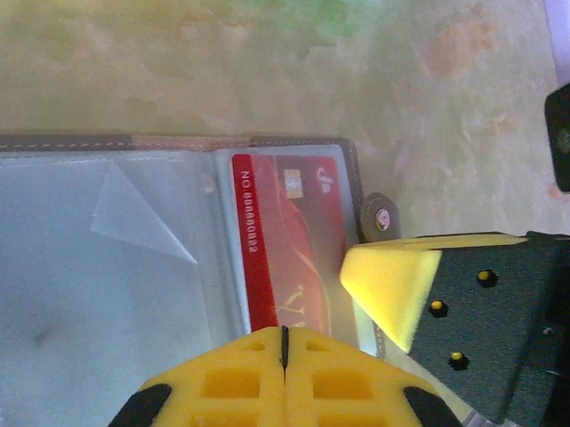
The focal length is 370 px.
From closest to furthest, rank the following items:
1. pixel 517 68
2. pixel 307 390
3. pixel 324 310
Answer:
pixel 307 390 < pixel 324 310 < pixel 517 68

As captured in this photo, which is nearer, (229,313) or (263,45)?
(229,313)

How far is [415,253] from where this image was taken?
122 mm

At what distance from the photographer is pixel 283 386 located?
0.210 feet

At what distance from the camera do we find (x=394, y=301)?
0.125 metres

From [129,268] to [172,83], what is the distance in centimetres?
6.3

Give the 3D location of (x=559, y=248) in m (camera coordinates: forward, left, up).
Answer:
(0.109, -0.081, -0.010)

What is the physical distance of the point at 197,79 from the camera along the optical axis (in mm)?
128

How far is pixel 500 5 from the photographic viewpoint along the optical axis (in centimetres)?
34.1

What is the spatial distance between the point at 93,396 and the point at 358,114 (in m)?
0.157

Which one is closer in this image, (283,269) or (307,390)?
(307,390)

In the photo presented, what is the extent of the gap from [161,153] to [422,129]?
6.65 inches

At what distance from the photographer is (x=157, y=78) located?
118 millimetres

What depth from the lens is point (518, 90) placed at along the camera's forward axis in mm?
347

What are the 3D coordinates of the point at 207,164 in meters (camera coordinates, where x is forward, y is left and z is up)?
(0.117, 0.024, 0.015)

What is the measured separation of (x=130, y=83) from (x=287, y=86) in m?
0.066

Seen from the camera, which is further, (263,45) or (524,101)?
(524,101)

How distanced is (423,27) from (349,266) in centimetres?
18.2

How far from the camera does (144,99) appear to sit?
11.5cm

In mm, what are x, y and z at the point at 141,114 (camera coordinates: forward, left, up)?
(113, 45, 31)

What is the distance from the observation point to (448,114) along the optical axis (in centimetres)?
24.7

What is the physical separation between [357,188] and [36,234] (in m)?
0.129

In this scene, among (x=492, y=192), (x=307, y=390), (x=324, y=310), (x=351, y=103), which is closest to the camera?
(x=307, y=390)
